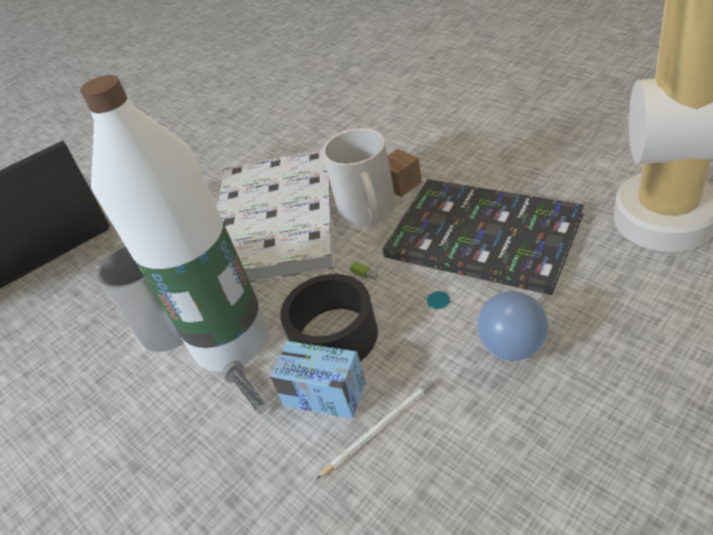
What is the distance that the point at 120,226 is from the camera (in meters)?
0.538

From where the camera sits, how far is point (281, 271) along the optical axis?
0.751m

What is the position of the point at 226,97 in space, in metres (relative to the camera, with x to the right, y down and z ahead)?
(-0.226, -0.297, 1.107)

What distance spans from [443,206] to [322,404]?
30.3 cm

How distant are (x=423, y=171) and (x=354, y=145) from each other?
0.112 meters

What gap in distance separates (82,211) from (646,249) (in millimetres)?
687

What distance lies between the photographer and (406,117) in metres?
0.957

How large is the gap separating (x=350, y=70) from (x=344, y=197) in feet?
1.359

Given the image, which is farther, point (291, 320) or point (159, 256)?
point (291, 320)

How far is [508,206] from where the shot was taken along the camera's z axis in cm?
74.9

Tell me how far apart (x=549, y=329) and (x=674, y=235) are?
16.9 cm

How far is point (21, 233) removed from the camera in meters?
0.782

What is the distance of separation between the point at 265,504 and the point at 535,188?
1.606ft

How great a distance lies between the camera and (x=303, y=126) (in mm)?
992

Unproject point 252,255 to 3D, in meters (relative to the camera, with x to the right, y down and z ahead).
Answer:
(-0.125, -0.014, 0.759)

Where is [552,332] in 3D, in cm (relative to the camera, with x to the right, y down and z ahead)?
(19.6, 6.5, 62.6)

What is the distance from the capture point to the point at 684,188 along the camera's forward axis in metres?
0.634

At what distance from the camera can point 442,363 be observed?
62.4 cm

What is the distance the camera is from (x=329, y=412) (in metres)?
0.604
